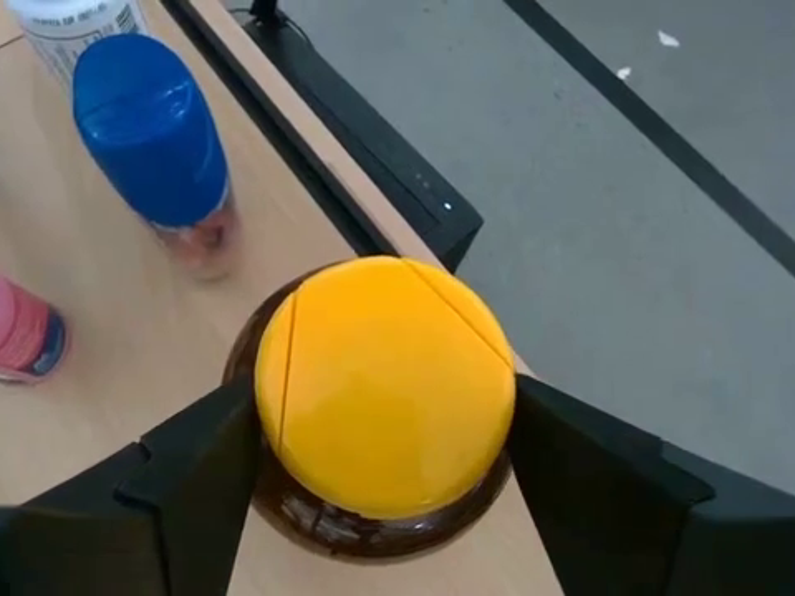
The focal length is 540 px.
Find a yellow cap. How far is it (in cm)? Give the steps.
Position in the image: (385, 384)
Edges: (283, 301), (487, 472)
Apparent size = √((487 − 283)² + (472 − 301)²) = 266 px
Actual size ≈ 4.7 cm
Distance = focal length × actual size ÷ apparent size = 540 × 4.7 ÷ 266 = 9.5 cm
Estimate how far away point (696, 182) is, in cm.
127.0
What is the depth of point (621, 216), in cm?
124.0
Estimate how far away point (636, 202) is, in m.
1.25
